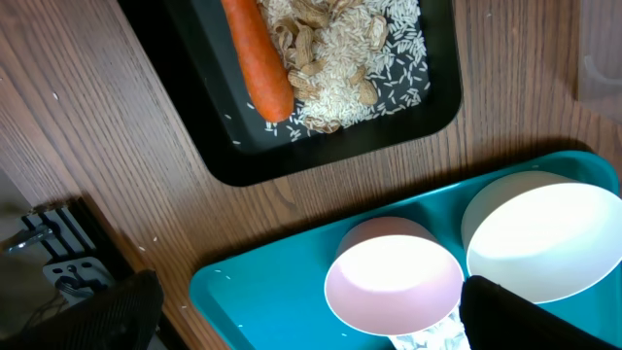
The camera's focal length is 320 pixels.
### The surface at (258, 291) from the surface at (464, 163), distance?
A) 20 inches
B) 2 inches
C) 10 inches
D) 5 inches
C)

### Straight-line distance, the surface at (382, 210) to the surface at (437, 110)?
A) 2 inches
B) 7 inches
C) 4 inches
D) 13 inches
C)

### What depth would a depth sensor at the camera report for the surface at (258, 291)?
A) 24 inches
B) 43 inches
C) 14 inches
C)

### Does the camera see the surface at (440, 336) from a shorter distance than the surface at (464, 163)?
A) Yes
B) No
B)

### Less than 11 inches between the lens and the surface at (437, 110)?
A) No
B) Yes
B)

### From where this photo was taken, how far away is the surface at (382, 210)?
A) 6 inches
B) 21 inches
C) 11 inches
D) 39 inches
C)

